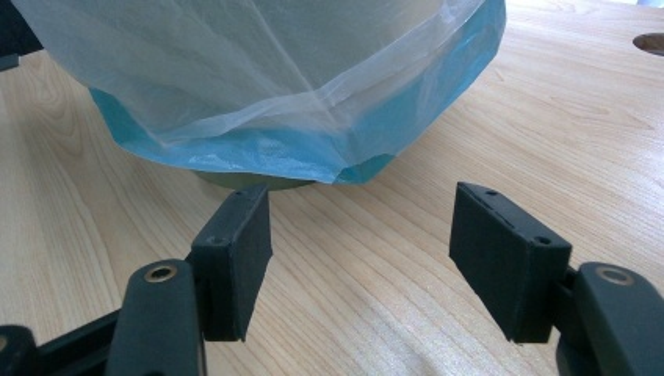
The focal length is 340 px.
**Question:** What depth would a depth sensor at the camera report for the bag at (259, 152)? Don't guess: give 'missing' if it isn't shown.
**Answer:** The depth is 16.0 centimeters.

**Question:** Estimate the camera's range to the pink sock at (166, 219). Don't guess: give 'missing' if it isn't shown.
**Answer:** missing

